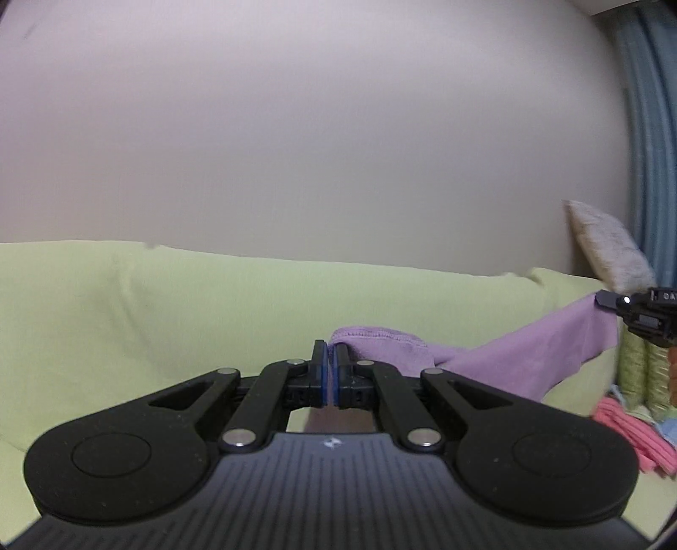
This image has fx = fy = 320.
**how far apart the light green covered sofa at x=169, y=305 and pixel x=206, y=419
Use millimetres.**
500 millimetres

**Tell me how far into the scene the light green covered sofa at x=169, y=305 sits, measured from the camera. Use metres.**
0.502 metres

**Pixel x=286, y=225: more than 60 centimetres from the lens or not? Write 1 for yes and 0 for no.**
1

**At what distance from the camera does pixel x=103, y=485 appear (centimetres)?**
3.7 centimetres

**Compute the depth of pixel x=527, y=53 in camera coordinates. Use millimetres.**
798 millimetres

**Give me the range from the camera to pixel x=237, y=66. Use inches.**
29.0 inches

